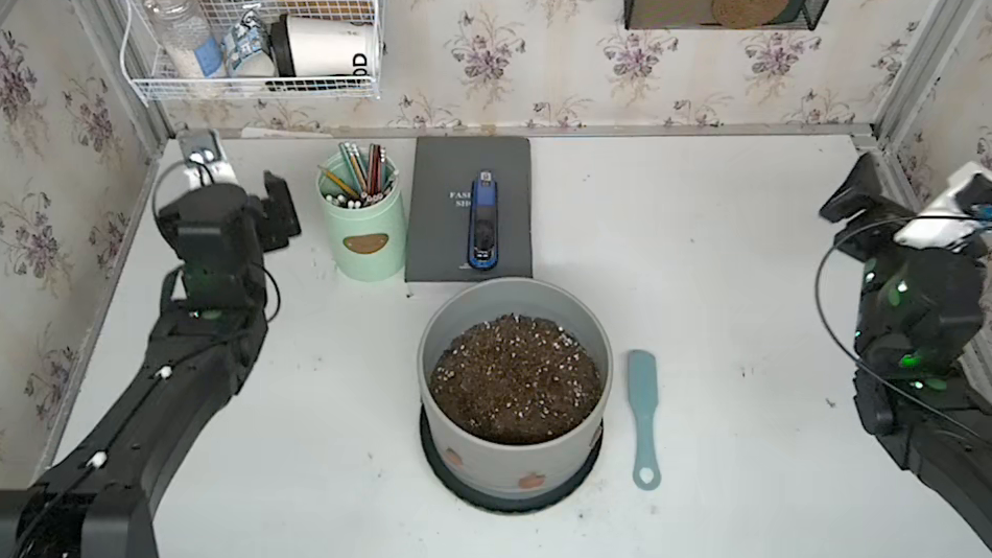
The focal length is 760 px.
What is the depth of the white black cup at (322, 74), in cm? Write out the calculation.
Physical size: about 11.6 cm
Opposite edges: (274, 74), (370, 74)
Apparent size = 370 - 274 = 96 px
Distance from the camera = focal length * physical size / apparent size = 760 * 11.6 / 96 = 91.8 cm
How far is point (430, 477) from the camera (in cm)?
85.7
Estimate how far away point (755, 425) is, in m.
0.925
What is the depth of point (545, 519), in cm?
84.1
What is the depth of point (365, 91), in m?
0.972
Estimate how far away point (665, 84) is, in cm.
121.7
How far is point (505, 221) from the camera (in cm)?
106.9
